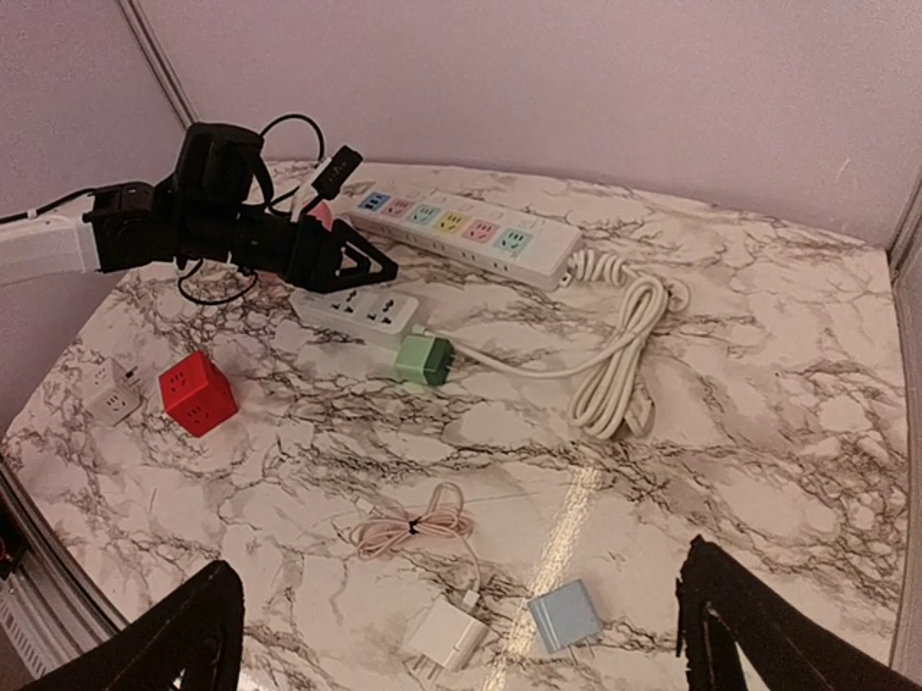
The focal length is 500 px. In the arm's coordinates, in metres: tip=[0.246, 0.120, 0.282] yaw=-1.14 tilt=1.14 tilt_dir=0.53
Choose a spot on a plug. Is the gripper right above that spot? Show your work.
Plug: pixel (450, 634)
Where the gripper would land: (530, 652)
Offset right in the picture ≈ -0.054 m
Offset up in the picture ≈ 0.016 m
Picture right, in the arm's axes = (cos(yaw), sin(yaw)) = (cos(-1.14), sin(-1.14)) = (0.418, -0.909)
Picture up, in the arm's axes = (-sin(yaw), cos(yaw)) = (0.909, 0.418)
Move = offset right · picture right + offset up · picture up = -0.054 · (0.418, -0.909) + 0.016 · (0.909, 0.418) = (-0.008, 0.056) m
New position = tip + move = (0.246, 0.120) + (-0.008, 0.056) = (0.238, 0.176) m
Length of the move = √((-0.008)² + 0.056²) = 0.057 m
Lined up (within 0.02 m)? 0.057 ≥ 0.02, so no
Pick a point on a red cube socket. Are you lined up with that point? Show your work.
Red cube socket: pixel (196, 392)
Where the gripper would land: (530, 652)
Offset right in the picture ≈ -0.306 m
Offset up in the picture ≈ 0.230 m
Picture right, in the arm's axes = (cos(yaw), sin(yaw)) = (cos(-1.14), sin(-1.14)) = (0.418, -0.909)
Picture up, in the arm's axes = (-sin(yaw), cos(yaw)) = (0.909, 0.418)
Move = offset right · picture right + offset up · picture up = -0.306 · (0.418, -0.909) + 0.230 · (0.909, 0.418) = (0.081, 0.374) m
New position = tip + move = (0.246, 0.120) + (0.081, 0.374) = (0.327, 0.494) m
Length of the move = √(0.081² + 0.374²) = 0.383 m
Lined up (within 0.02 m)? 0.383 ≥ 0.02, so no
